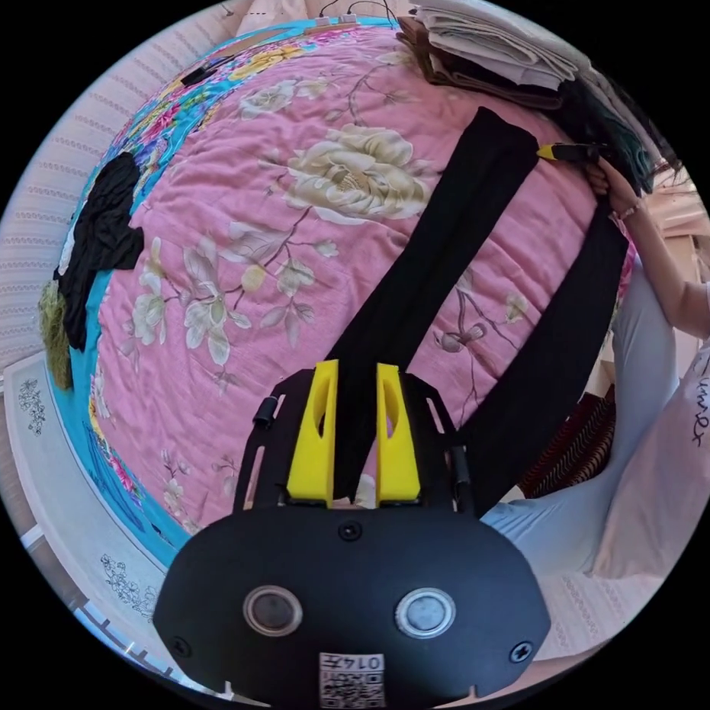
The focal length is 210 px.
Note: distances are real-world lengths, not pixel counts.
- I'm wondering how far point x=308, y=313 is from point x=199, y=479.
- Approximately 34.0 centimeters.
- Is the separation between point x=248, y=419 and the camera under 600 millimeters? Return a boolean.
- True
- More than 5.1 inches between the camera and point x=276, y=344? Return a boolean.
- True
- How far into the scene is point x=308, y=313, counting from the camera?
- Approximately 23.9 centimeters.
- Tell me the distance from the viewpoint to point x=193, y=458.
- Approximately 26.9 centimeters.
